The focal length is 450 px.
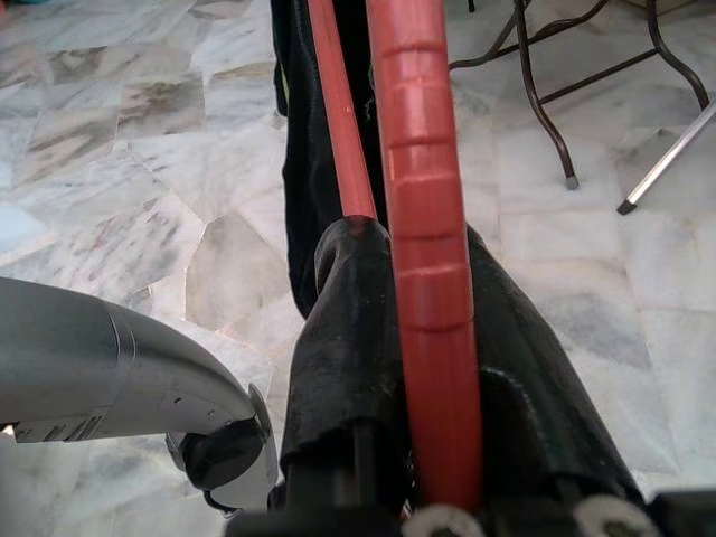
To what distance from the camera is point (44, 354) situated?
246mm

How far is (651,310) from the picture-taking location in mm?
906

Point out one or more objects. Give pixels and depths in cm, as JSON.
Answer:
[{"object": "red bar", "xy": [426, 247], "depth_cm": 6.4}]

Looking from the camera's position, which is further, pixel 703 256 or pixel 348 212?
pixel 703 256

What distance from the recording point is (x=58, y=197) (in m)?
1.361

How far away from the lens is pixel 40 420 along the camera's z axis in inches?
10.14

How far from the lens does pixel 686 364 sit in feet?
2.728

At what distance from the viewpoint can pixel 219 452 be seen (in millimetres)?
387

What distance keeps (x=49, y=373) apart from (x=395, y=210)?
26.3 centimetres

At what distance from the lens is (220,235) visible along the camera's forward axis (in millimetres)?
1145

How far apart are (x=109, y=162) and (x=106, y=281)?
52.6 centimetres

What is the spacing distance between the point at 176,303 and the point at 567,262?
897mm

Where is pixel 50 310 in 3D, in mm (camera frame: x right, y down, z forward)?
(-183, 30, 262)

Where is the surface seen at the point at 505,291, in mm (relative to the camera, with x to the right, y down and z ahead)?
(24, 5, 73)

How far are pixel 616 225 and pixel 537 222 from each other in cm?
17.8

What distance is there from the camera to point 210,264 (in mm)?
1089
